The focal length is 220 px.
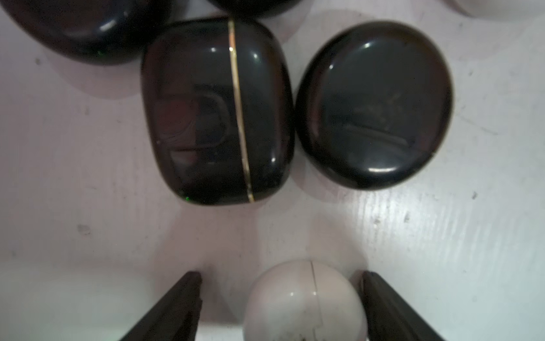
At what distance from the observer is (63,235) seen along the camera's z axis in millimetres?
95

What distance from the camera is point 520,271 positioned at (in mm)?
93

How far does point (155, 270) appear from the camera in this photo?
9.8 centimetres

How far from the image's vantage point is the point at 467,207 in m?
0.087

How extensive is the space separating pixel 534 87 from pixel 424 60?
0.180ft

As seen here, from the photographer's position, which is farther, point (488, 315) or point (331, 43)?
point (488, 315)

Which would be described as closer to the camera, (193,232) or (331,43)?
(331,43)

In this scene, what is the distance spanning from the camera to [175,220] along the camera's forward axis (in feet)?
0.301

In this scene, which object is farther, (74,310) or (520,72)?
(74,310)

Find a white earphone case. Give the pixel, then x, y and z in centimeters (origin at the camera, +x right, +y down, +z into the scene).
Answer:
[304,306], at (1.2, 4.6, 8.0)

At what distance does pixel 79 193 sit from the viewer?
90mm

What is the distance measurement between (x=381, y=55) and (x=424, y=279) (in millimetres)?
91

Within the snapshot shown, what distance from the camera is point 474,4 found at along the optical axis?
0.204ft

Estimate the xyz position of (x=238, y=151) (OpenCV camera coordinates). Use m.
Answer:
(-0.009, -0.005, 0.062)

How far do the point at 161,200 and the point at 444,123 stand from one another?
102 millimetres

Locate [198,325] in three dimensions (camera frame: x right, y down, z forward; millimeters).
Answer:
(-34, 66, 104)

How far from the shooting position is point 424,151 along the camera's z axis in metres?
0.062

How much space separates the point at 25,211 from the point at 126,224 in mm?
40
